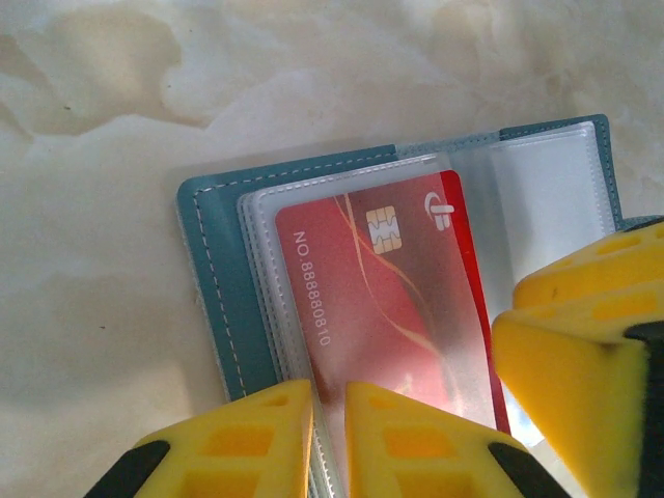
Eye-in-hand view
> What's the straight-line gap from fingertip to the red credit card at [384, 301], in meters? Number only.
0.027
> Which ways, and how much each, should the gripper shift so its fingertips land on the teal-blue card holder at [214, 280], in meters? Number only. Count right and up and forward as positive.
-0.026, 0.026, 0.010
